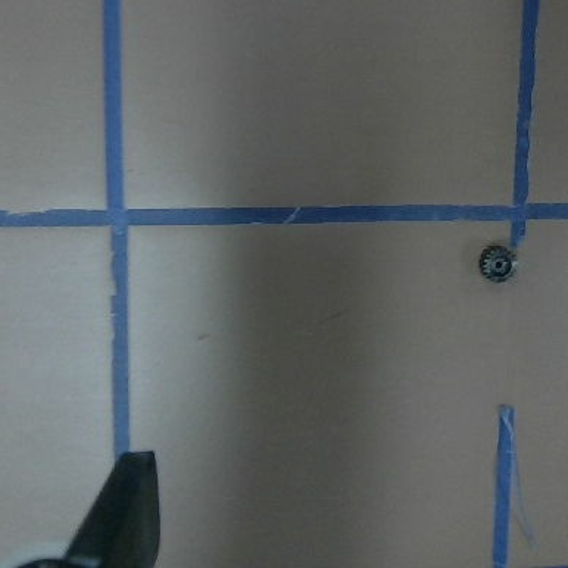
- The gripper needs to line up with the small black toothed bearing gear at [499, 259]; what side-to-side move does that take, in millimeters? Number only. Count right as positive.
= 102
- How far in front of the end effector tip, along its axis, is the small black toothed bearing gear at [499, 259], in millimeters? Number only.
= 261
